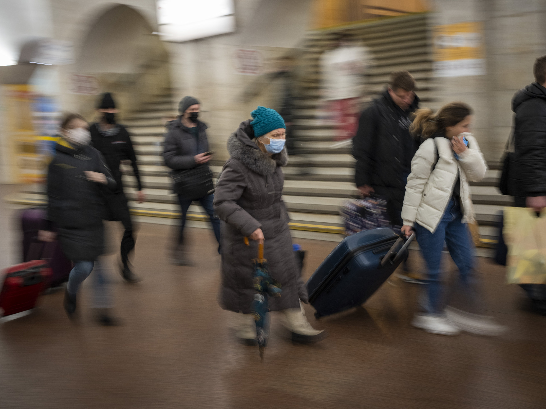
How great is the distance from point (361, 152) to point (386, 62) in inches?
294

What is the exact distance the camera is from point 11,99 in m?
16.2

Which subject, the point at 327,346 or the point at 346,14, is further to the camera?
the point at 346,14

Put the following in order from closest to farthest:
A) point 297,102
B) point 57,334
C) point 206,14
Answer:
point 57,334, point 297,102, point 206,14

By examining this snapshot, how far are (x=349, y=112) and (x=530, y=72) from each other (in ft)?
8.67

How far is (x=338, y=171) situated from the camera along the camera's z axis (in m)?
8.95

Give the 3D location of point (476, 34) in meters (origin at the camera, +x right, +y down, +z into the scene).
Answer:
(2.84, -2.37, 7.40)

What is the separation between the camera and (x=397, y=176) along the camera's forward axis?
4475 millimetres

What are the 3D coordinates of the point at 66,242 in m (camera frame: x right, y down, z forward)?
(-1.61, 0.29, 4.15)

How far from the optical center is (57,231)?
4314 millimetres

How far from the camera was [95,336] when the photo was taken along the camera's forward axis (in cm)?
419

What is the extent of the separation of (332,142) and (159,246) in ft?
13.2

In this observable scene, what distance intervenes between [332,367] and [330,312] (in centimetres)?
69

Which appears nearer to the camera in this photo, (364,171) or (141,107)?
(364,171)

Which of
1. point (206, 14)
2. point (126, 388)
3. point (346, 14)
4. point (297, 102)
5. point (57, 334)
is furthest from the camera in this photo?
point (346, 14)

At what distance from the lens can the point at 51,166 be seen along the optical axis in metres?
4.11

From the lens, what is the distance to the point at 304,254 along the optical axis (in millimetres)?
4046

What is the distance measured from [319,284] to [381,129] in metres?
1.43

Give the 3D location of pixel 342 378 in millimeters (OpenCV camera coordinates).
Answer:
(433, 1086, 3304)

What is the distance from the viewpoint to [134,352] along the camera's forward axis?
12.7 ft

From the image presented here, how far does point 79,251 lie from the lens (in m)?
4.14

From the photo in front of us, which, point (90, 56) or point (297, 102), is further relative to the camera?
point (90, 56)

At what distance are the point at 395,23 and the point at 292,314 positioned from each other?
34.8 ft
